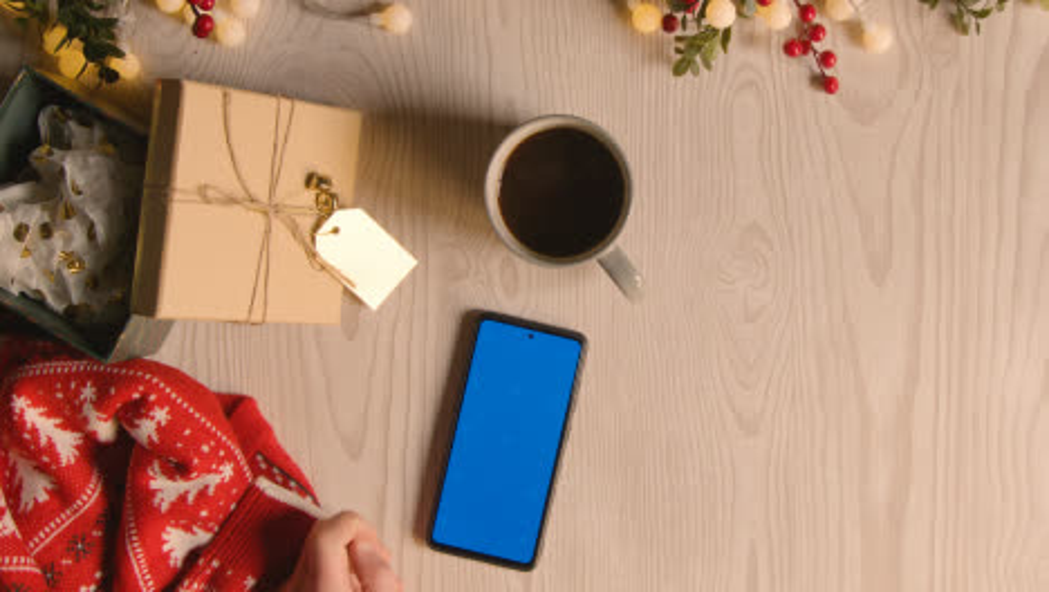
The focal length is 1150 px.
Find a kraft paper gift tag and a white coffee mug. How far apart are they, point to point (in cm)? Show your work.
Kraft paper gift tag: pixel (364, 254), depth: about 72.2 cm
White coffee mug: pixel (597, 252), depth: about 66.9 cm
Gap across the image: about 14.2 cm
Depth gap = 72.2 - 66.9 = 5.3 cm
Total distance = sqrt(gap across the image^2 + depth gap^2) = sqrt(14.2^2 + 5.3^2) = 15.2 cm
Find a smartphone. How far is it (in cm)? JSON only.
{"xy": [507, 440], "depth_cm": 76.3}
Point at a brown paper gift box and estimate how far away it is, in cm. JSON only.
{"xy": [236, 234], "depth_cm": 66.8}
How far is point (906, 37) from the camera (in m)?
0.760
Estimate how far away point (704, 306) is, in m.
0.760
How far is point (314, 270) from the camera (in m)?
0.700
